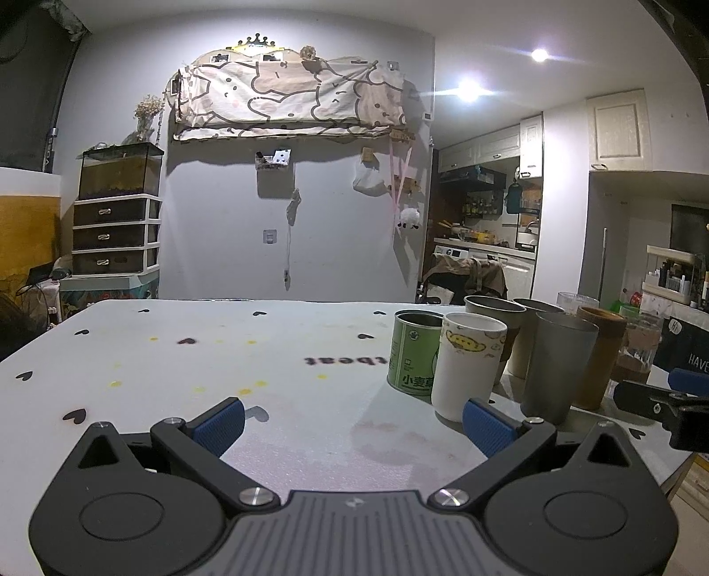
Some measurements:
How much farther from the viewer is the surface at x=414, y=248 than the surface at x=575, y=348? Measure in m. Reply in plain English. Around 1.12m deeper.
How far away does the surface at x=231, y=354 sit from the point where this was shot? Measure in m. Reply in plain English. It's roughly 0.43m from the lens.
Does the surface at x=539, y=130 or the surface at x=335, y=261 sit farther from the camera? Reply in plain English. The surface at x=539, y=130, by depth.
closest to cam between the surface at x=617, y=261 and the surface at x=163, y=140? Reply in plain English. The closer one is the surface at x=163, y=140.
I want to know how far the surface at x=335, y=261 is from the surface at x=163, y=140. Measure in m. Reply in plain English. Approximately 0.90m.
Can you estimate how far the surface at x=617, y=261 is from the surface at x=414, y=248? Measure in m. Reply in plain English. My estimate is 1.48m.
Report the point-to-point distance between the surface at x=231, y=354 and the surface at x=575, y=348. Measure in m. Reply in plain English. Approximately 0.42m.
